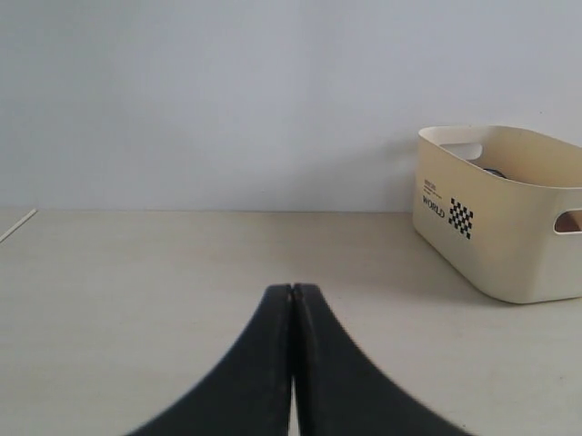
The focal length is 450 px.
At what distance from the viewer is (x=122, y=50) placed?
1.879ft

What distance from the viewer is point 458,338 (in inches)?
16.86

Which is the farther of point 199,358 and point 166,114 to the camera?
point 166,114

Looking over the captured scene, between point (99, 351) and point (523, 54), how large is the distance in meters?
0.610

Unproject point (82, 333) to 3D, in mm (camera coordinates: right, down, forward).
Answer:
(-194, 128, 423)

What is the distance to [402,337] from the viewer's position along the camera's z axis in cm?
42.8

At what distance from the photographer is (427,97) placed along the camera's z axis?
2.019 feet

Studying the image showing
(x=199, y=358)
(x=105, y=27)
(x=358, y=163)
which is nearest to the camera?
(x=199, y=358)

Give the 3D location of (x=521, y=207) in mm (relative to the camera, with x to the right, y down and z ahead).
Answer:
(225, 10, 438)

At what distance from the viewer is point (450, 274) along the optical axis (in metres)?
0.532

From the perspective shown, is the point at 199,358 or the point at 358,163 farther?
the point at 358,163

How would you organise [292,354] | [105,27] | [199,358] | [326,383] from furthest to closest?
[105,27] → [199,358] → [292,354] → [326,383]

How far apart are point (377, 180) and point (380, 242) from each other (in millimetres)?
108

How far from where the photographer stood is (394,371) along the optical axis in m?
0.387

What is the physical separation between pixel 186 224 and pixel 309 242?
0.582 feet

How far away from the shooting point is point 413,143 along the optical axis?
644 mm

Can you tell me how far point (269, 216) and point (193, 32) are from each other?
0.273 meters

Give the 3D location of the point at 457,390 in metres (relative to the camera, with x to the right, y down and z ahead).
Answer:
(0.138, 0.158, 0.370)

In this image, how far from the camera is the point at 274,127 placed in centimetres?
62.4

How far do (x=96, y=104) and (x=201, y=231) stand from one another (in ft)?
0.715

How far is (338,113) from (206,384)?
1.880 feet

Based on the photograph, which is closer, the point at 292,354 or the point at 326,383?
the point at 326,383

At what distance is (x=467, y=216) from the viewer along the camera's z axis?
501mm
